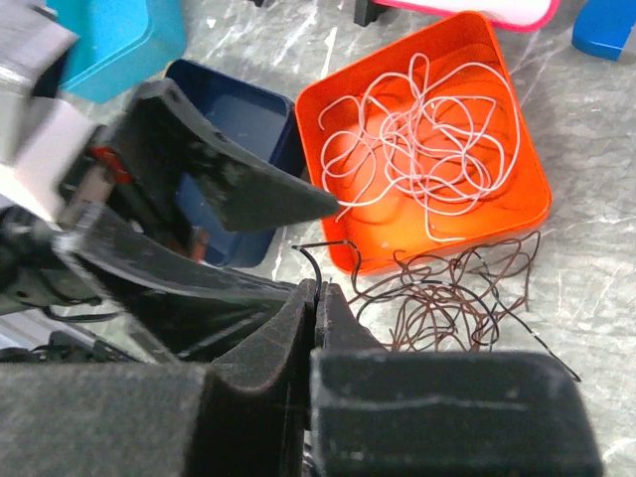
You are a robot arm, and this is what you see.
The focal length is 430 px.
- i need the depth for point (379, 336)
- The distance from the camera to point (379, 336) is 41.3 cm.
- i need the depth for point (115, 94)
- The distance from the camera to point (115, 94) is 61.1 cm.
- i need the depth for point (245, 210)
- The distance from the camera to point (245, 210) is 26.8 cm.
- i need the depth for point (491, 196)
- The distance from the camera to point (491, 196) is 37.4 cm.
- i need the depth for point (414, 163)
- The distance from the camera to point (414, 163) is 40.9 cm.
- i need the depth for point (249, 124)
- The distance from the camera to point (249, 124) is 50.3 cm.
